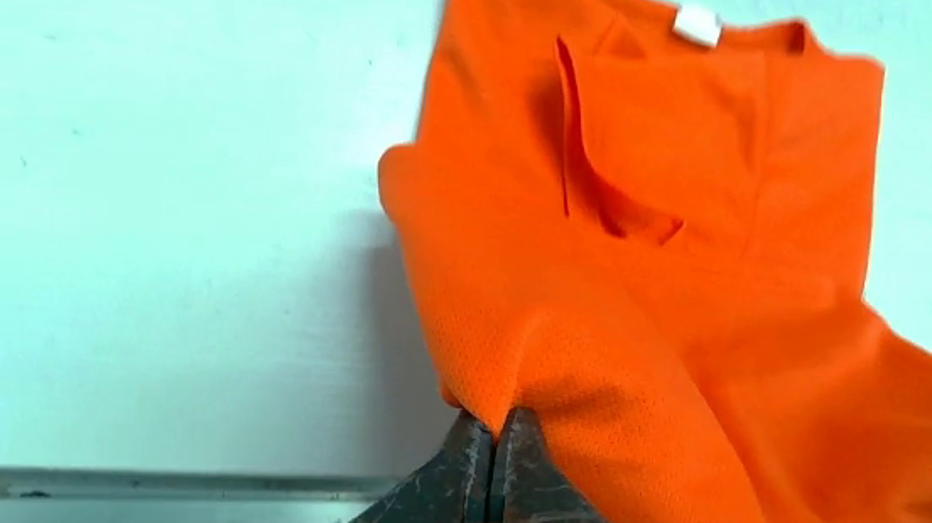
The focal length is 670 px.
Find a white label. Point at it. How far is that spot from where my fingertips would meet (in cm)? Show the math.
Where the fingertips would meet: at (503, 423), depth ≈ 14.9 cm
White label: at (696, 22), depth ≈ 34.7 cm
Ahead = object depth - fingertip depth = 34.7 - 14.9 = 19.8 cm
Right of the fingertips ≈ 9.5 cm
Down from the fingertips ≈ -18.9 cm
Total distance = sqrt(ahead^2 + right^2 + down^2) = sqrt(19.8^2 + 9.5^2 + (-18.9)^2) = 29.0 cm
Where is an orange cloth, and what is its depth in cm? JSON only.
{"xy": [628, 206], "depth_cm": 30.9}
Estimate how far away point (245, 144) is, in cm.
27.9
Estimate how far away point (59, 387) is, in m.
0.243
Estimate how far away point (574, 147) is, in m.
0.307
